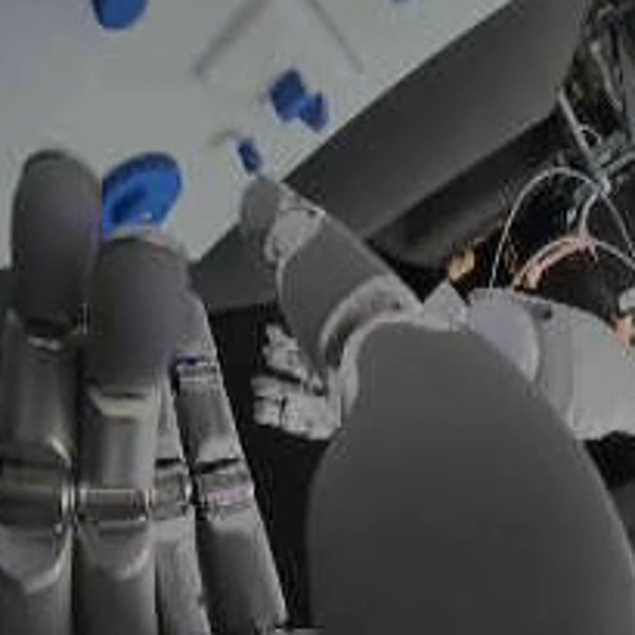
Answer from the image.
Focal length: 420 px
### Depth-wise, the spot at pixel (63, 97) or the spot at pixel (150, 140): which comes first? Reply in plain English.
Of the spot at pixel (63, 97) and the spot at pixel (150, 140), the one in front from the camera's view is the spot at pixel (63, 97).

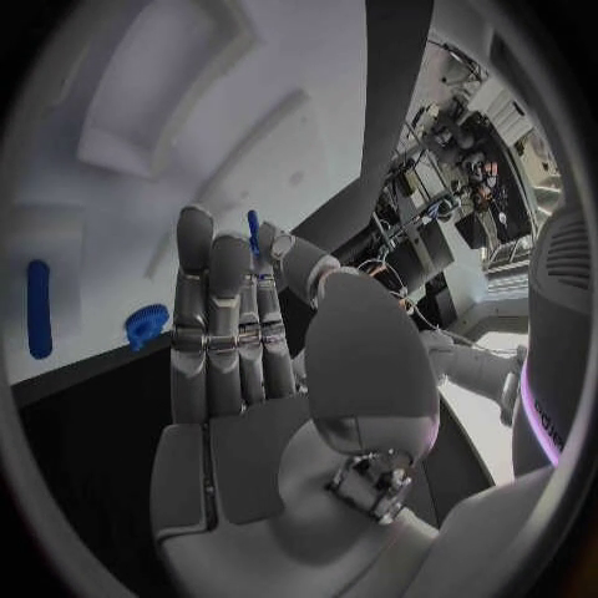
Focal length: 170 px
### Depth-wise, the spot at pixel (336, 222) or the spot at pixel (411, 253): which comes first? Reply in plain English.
Of the spot at pixel (336, 222) and the spot at pixel (411, 253), the one in front from the camera's view is the spot at pixel (336, 222).

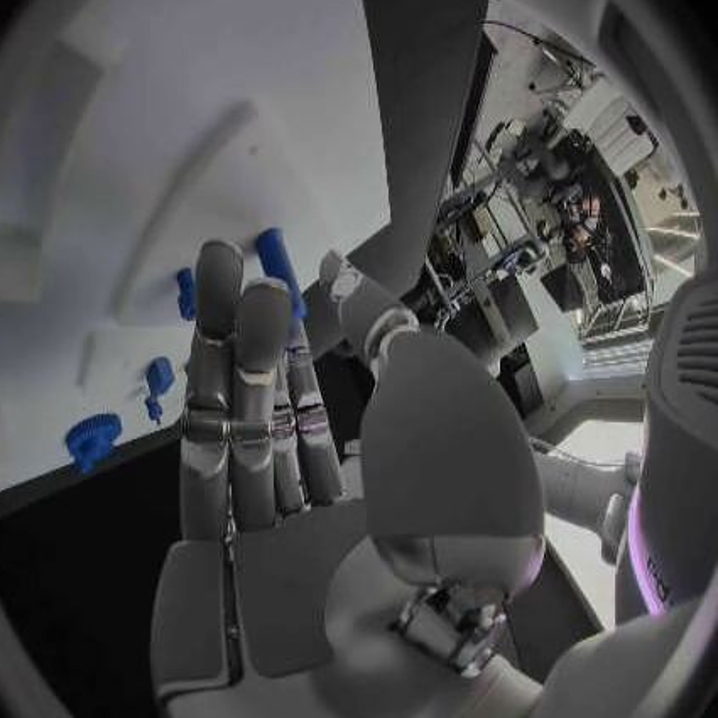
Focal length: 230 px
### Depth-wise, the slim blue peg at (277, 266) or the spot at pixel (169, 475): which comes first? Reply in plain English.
Of the slim blue peg at (277, 266) and the spot at pixel (169, 475), the one in front from the camera's view is the slim blue peg at (277, 266).

